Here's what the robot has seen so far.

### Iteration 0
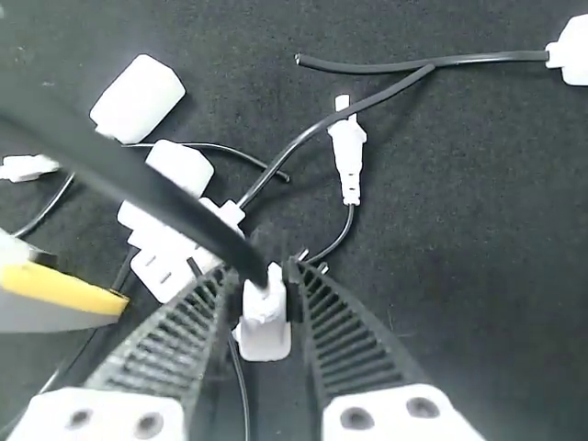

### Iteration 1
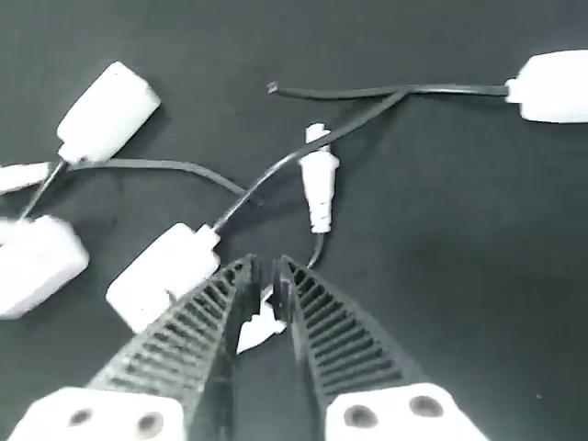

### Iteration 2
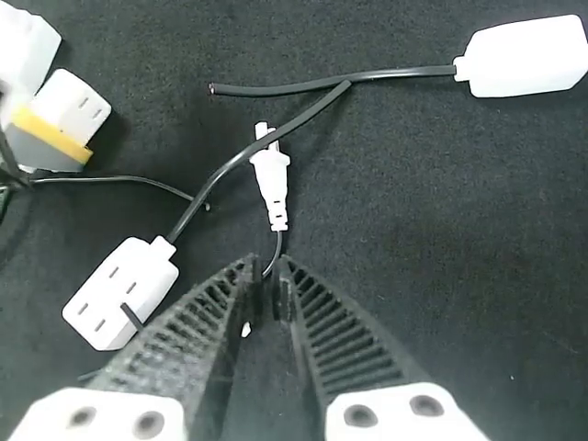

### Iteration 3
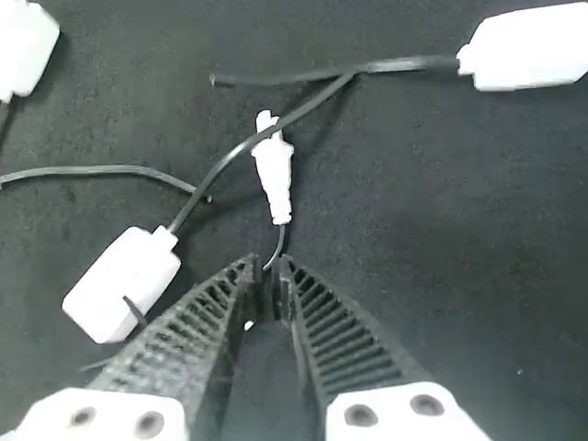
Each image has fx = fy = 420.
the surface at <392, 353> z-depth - 3.7 inches.
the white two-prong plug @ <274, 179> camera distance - 7.8 inches.
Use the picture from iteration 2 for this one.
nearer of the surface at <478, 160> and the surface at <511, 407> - The surface at <511, 407>.
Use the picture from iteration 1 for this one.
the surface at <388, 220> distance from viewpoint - 8.3 inches.
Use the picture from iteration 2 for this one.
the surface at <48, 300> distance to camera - 8.6 inches.
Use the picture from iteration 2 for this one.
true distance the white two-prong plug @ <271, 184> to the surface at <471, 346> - 4.5 inches.
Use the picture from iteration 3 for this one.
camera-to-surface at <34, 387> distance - 8.1 inches.
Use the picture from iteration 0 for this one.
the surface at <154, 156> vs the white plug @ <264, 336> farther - The surface at <154, 156>.
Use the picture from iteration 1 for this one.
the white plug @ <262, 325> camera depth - 7.9 inches.
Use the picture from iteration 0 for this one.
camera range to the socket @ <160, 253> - 7.6 inches.
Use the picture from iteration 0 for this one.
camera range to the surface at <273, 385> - 7.2 inches.
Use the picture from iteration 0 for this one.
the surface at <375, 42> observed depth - 9.1 inches.
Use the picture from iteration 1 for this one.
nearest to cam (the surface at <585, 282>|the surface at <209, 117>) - The surface at <585, 282>.
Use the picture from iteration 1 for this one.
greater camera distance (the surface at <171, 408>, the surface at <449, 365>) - The surface at <449, 365>.
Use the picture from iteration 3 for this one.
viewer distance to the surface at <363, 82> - 8.5 inches.
